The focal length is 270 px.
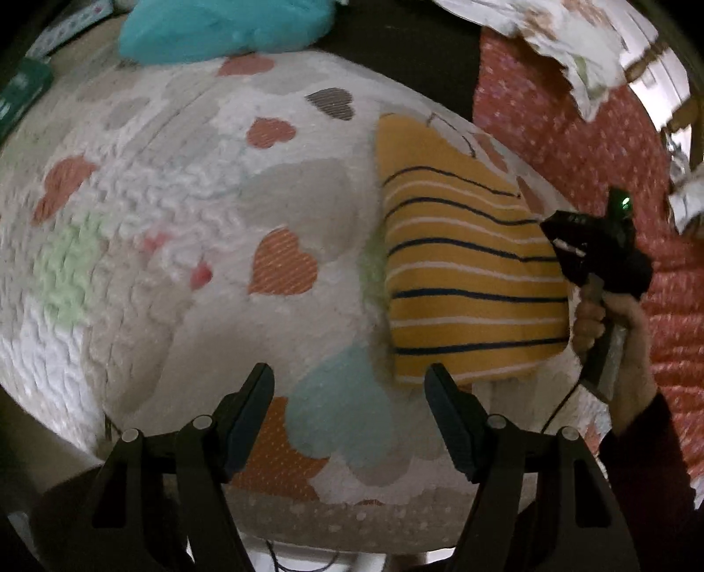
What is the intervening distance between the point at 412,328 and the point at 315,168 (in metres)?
0.193

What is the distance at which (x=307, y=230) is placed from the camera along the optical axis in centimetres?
23.5

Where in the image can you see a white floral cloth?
(563, 39)

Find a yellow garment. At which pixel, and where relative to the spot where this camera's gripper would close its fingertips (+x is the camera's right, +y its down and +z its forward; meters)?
[466, 273], offset (0.094, -0.053, 0.073)

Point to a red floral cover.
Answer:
(594, 145)

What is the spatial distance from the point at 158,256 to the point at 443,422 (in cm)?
22.3

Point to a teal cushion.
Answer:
(220, 26)

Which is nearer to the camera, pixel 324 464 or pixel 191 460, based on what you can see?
pixel 191 460

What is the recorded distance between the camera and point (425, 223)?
0.214 metres

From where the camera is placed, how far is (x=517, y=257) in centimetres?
24.1

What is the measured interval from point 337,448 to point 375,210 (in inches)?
8.83

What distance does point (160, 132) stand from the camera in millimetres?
210

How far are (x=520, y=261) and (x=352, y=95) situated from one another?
1.111ft

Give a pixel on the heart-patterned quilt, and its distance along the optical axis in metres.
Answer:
(198,211), 0.204 metres

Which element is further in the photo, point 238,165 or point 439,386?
point 238,165

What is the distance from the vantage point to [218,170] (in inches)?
8.85

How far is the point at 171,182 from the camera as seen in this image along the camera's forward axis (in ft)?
0.661

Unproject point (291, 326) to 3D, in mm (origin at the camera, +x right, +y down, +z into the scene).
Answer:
(-45, 23, 201)

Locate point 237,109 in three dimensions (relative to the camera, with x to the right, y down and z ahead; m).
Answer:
(-0.140, -0.232, 0.258)

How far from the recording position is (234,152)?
0.783ft

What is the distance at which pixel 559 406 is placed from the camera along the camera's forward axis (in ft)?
0.973

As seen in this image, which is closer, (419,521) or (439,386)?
(439,386)
